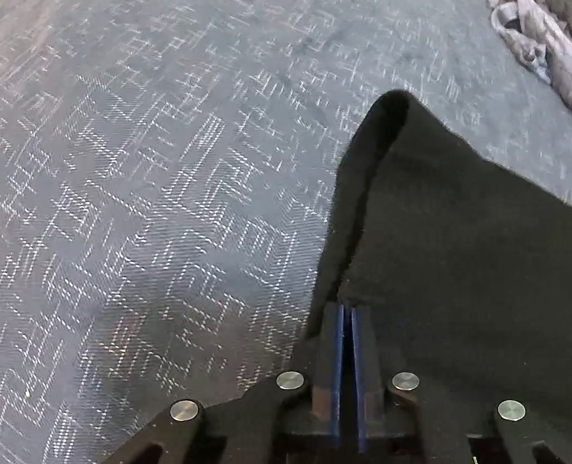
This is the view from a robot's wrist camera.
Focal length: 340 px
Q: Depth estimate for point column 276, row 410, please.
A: 0.068 metres.
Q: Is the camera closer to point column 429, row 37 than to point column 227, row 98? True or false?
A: False.
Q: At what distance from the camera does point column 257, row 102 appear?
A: 0.170 metres.
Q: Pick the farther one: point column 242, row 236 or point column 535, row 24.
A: Point column 535, row 24.
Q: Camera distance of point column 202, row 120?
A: 0.158 metres.
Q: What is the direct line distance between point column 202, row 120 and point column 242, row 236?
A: 0.062 metres.
